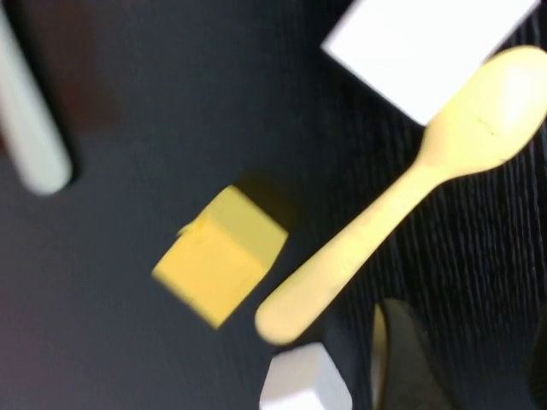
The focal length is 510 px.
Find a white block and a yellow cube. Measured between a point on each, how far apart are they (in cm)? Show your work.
White block: pixel (427, 47), depth ~ 17.7 cm
Yellow cube: pixel (220, 253), depth ~ 21.7 cm
Gap in the image plane ~ 10.5 cm
Depth gap = 21.7 - 17.7 = 4.0 cm
Total distance = sqrt(gap in the image plane**2 + depth gap**2) = sqrt(10.5**2 + 4.0**2) = 11.2 cm
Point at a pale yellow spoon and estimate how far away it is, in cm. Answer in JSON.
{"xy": [402, 189], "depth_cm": 20.7}
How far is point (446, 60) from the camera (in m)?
0.177
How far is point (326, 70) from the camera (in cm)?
20.7
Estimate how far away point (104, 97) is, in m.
0.236
